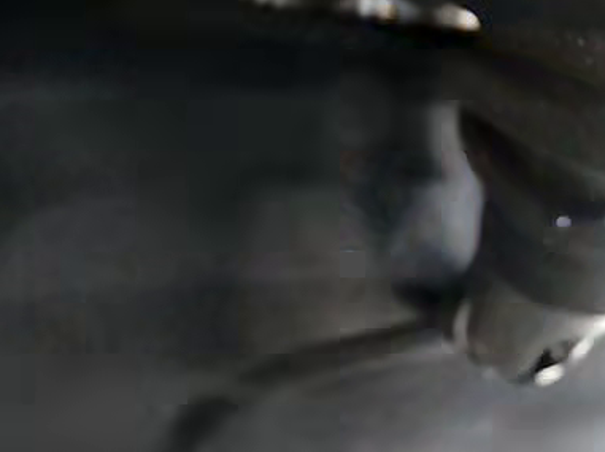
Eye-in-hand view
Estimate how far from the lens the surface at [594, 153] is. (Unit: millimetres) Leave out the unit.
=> 56
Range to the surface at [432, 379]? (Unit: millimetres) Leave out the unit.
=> 110
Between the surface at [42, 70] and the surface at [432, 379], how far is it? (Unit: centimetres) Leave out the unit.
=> 10.5
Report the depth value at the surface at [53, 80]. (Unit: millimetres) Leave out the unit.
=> 101
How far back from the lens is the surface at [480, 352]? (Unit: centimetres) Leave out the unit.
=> 8.8
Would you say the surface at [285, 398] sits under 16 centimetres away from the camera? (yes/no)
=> Yes
